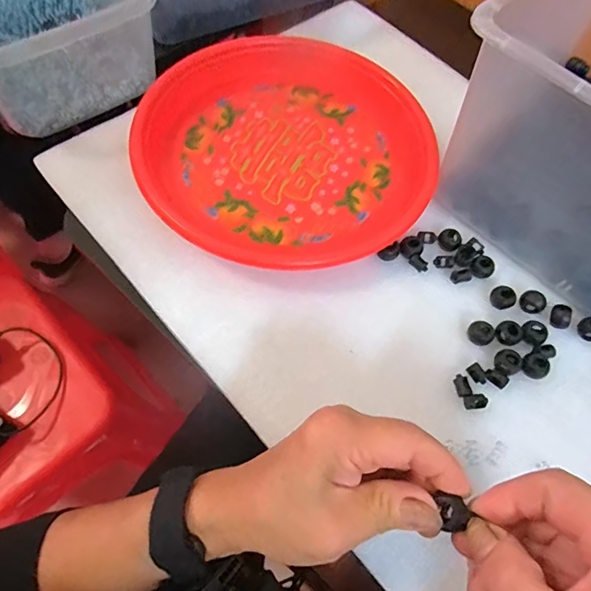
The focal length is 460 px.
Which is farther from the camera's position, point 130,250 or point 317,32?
point 317,32

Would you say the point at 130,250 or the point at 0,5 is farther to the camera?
the point at 0,5

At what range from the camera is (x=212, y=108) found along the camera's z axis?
0.40 metres

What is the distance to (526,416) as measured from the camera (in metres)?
0.30

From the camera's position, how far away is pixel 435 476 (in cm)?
21.3

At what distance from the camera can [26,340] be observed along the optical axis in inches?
22.93

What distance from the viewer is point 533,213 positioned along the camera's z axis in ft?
1.21

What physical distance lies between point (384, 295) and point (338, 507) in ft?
0.56

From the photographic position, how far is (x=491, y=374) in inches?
12.27

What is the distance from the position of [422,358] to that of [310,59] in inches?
11.82

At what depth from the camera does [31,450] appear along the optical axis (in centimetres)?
53.8

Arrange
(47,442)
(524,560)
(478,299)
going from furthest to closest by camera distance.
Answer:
(47,442), (478,299), (524,560)

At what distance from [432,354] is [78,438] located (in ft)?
1.49

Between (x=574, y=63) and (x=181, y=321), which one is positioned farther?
(x=574, y=63)

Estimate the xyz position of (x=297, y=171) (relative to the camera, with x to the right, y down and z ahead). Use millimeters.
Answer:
(2, -104, 383)

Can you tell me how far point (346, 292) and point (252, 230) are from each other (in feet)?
0.29

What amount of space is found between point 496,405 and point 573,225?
164mm

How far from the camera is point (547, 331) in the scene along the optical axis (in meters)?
0.33

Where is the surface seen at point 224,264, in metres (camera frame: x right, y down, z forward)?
(-0.053, -0.023, 0.337)

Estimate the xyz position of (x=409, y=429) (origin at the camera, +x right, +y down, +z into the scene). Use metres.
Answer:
(0.054, 0.063, 0.214)

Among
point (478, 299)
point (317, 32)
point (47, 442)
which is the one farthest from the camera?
point (47, 442)

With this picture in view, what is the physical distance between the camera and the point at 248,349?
31.1cm

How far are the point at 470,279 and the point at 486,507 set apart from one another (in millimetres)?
182
